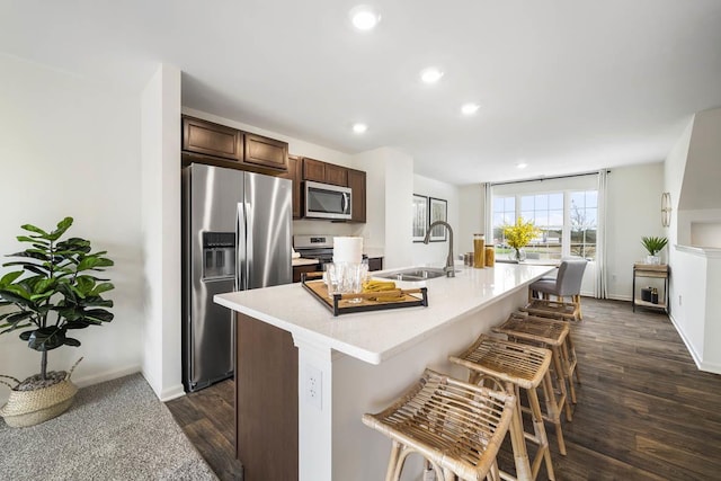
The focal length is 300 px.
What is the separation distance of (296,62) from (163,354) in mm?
2290

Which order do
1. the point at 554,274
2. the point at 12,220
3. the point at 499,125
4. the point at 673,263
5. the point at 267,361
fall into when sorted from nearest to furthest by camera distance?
1. the point at 267,361
2. the point at 12,220
3. the point at 499,125
4. the point at 673,263
5. the point at 554,274

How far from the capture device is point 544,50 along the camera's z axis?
6.27 feet

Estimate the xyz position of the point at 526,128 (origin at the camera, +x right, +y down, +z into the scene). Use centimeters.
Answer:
(186, -125, 333)

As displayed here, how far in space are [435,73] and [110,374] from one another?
348 centimetres

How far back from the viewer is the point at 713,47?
1878mm

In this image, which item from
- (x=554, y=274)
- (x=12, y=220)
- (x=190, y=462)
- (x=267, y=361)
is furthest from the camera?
(x=554, y=274)

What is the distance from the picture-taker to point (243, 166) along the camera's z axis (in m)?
2.91

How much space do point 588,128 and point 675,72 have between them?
1.18 metres

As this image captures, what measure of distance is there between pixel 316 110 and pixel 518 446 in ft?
9.45

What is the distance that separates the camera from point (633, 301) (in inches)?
178

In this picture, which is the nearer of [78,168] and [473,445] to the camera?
[473,445]

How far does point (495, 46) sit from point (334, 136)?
6.84ft

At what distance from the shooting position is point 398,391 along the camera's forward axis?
48.8 inches

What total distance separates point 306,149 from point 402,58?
2.08 metres

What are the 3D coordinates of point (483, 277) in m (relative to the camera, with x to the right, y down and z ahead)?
(0.88, 0.26, 2.11)

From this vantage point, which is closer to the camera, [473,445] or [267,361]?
[473,445]

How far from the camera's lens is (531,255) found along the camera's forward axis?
20.4 feet

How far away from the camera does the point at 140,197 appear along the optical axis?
2.55 metres

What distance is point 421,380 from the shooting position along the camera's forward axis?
3.91 feet

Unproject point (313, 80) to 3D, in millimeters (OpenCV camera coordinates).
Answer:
(-365, -1249, 2322)

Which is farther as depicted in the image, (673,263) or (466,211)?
(466,211)

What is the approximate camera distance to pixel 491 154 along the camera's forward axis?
4418mm
